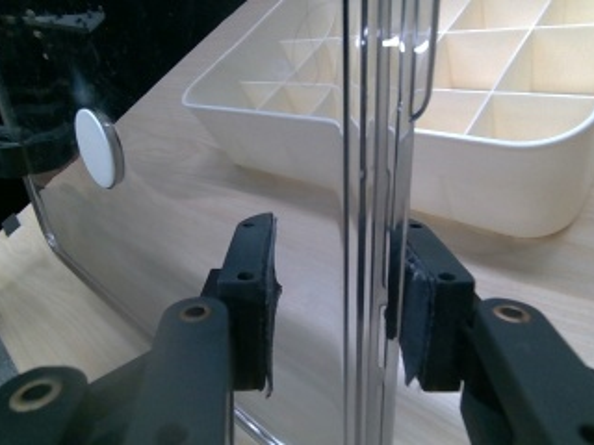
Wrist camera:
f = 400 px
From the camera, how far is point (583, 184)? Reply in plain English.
From the lens, point (583, 184) is about 19.1 centimetres away.

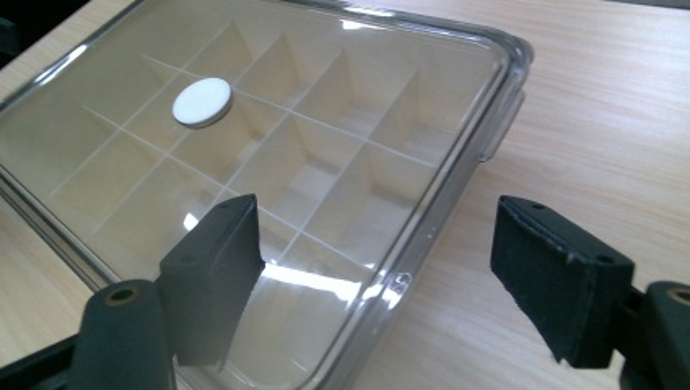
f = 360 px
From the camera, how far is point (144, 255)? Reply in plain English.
From the lens, point (144, 255) is about 23.8 centimetres away.

